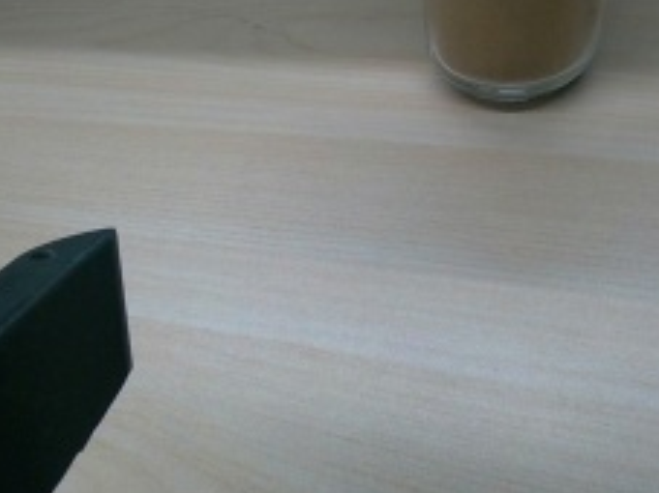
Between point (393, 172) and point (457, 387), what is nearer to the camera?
point (457, 387)

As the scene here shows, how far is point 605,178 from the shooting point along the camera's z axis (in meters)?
0.179

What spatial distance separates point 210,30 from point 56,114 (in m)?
0.072

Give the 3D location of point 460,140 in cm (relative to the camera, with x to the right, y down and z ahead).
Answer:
(4.2, -3.4, 19.9)

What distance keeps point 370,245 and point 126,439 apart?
7.9 centimetres

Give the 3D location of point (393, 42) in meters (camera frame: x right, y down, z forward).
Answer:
(0.025, -0.080, 0.239)

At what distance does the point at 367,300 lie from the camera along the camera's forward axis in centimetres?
16.8

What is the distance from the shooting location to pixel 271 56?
248mm

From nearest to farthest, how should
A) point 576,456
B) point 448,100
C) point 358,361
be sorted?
point 576,456, point 358,361, point 448,100

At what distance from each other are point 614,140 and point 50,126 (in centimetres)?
20.2

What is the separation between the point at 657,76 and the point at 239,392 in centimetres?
16.6

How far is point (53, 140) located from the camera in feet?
0.785

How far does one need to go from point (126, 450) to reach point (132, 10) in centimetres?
21.5

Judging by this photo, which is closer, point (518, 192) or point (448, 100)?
point (518, 192)

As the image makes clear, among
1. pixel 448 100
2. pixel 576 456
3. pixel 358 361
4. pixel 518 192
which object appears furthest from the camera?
pixel 448 100

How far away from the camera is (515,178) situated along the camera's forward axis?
0.607 ft

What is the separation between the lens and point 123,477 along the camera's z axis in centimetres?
15.1

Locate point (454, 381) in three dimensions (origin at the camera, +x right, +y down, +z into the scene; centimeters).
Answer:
(3.0, 3.2, 14.9)

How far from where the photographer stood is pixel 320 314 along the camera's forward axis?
0.168 metres

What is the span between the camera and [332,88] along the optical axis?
228 mm

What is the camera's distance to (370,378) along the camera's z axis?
0.154m
